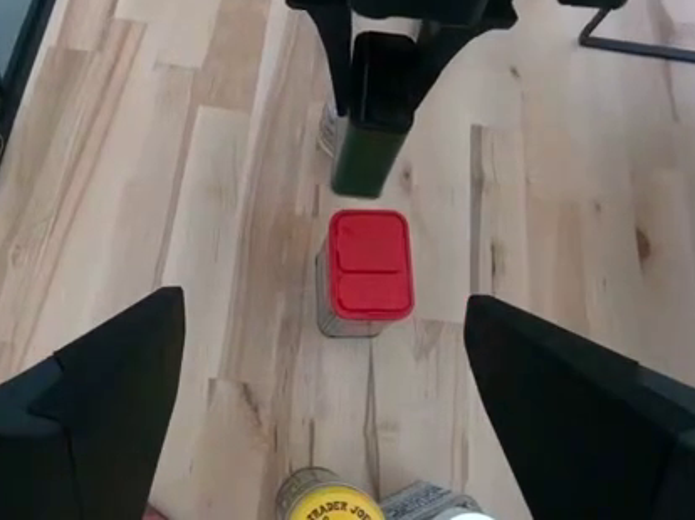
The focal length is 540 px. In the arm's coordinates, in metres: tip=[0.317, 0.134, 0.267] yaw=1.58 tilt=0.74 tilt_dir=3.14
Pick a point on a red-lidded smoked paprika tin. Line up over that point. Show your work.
Red-lidded smoked paprika tin: pixel (363, 259)
Spot straight below the gripper: (286, 401)
Gap right in the image ≈ 0.042 m
Gap up in the image ≈ 0.075 m
Image right, in the arm's axes = (cos(yaw), sin(yaw)) = (cos(1.58), sin(1.58)) = (-0.009, 1.000)
Image up, in the arm's axes = (-sin(yaw), cos(yaw)) = (-1.000, -0.009)
Move = gap right × image right + gap up × image up = 0.042 × (-0.009, 1.000) + 0.075 × (-1.000, -0.009) = (-0.075, 0.041) m
Target = tip + move = (0.317, 0.134) + (-0.075, 0.041) = (0.242, 0.175) m
Length of the move = √((-0.075)² + 0.041²) = 0.085 m
Lined up to begin with (within 0.02 m)? 0.085 ≥ 0.02, so no
